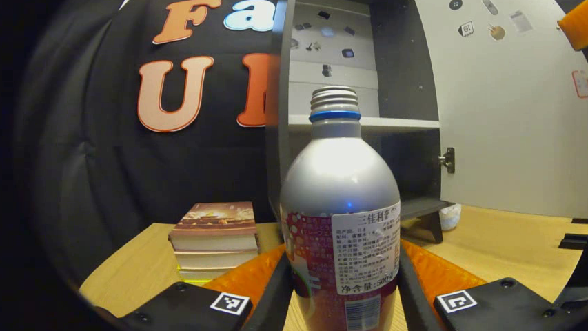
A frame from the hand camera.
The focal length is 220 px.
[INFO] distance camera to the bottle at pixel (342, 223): 8.6 cm
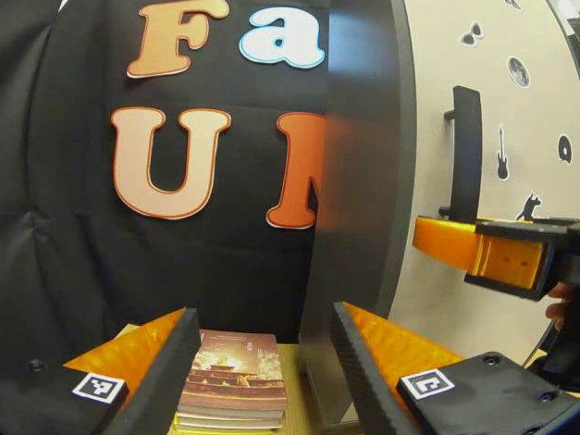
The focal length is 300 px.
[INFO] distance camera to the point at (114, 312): 74.9 cm
